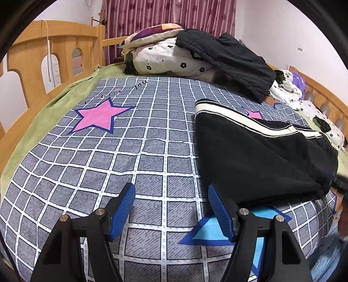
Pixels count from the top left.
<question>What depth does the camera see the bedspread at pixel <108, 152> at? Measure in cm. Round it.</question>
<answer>That's 21 cm.</answer>
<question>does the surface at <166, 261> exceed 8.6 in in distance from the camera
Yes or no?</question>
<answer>no</answer>
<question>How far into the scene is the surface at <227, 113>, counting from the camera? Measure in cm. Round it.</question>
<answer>27 cm.</answer>
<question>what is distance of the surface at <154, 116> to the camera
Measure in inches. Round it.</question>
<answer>Its depth is about 12 in.</answer>
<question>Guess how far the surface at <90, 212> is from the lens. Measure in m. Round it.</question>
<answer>Estimated at 0.13 m.</answer>
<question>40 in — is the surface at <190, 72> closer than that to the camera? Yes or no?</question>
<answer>yes</answer>
